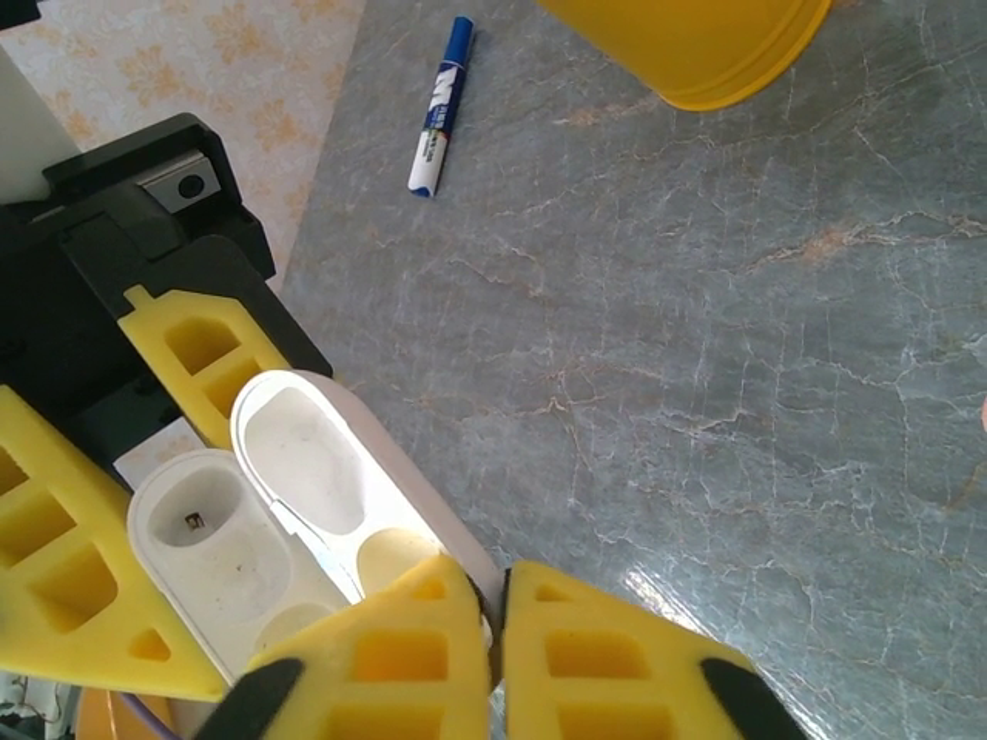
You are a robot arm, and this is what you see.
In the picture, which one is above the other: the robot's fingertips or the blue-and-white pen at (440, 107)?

the blue-and-white pen at (440, 107)

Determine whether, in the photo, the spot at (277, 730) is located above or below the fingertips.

below

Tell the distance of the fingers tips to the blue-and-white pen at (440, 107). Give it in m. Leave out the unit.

0.405

